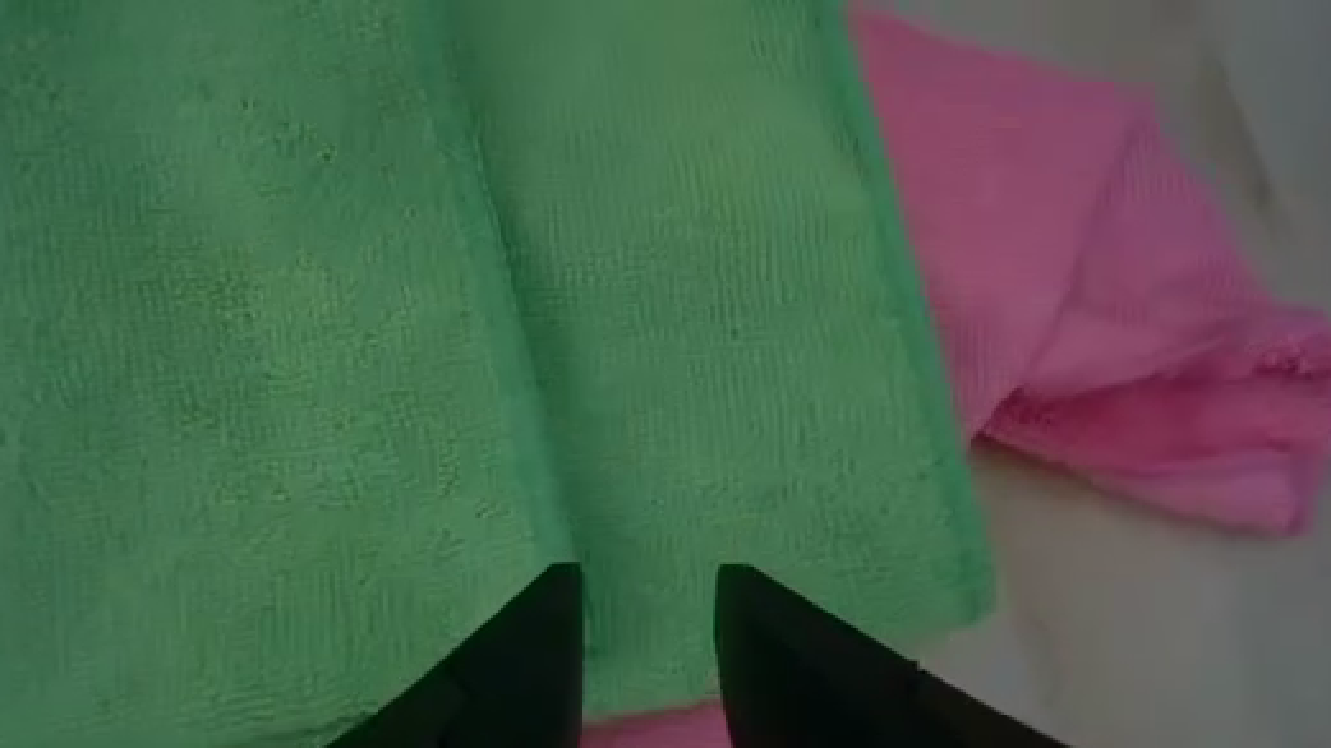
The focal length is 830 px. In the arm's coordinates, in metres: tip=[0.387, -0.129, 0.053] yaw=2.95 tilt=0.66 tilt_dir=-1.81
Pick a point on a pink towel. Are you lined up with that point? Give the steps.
Pink towel: pixel (1181, 386)
Going straight down, the gripper lands at: (640, 639)
Offset right in the image ≈ 0.119 m
Offset up in the image ≈ 0.055 m
Image right, in the arm's axes = (cos(yaw), sin(yaw)) = (cos(2.95), sin(2.95)) = (-0.982, 0.190)
Image up, in the arm's axes = (-sin(yaw), cos(yaw)) = (-0.190, -0.982)
Move = offset right × image right + offset up × image up = 0.119 × (-0.982, 0.190) + 0.055 × (-0.190, -0.982) = (-0.127, -0.031) m
Goal = tip + move = (0.387, -0.129) + (-0.127, -0.031) = (0.260, -0.160) m
Length of the move = √((-0.127)² + (-0.031)²) = 0.131 m
Lined up (within 0.02 m)? 0.131 ≥ 0.02, so no
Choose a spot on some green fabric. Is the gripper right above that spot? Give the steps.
Green fabric: pixel (415, 307)
Going straight down, the gripper lands at: (640, 639)
Offset right in the image ≈ -0.041 m
Offset up in the image ≈ 0.059 m
Image right, in the arm's axes = (cos(yaw), sin(yaw)) = (cos(2.95), sin(2.95)) = (-0.982, 0.190)
Image up, in the arm's axes = (-sin(yaw), cos(yaw)) = (-0.190, -0.982)
Move = offset right × image right + offset up × image up = -0.041 × (-0.982, 0.190) + 0.059 × (-0.190, -0.982) = (0.029, -0.066) m
Goal = tip + move = (0.387, -0.129) + (0.029, -0.066) = (0.416, -0.195) m
Length of the move = √(0.029² + (-0.066)²) = 0.072 m
Lined up (within 0.02 m)? 0.072 ≥ 0.02, so no
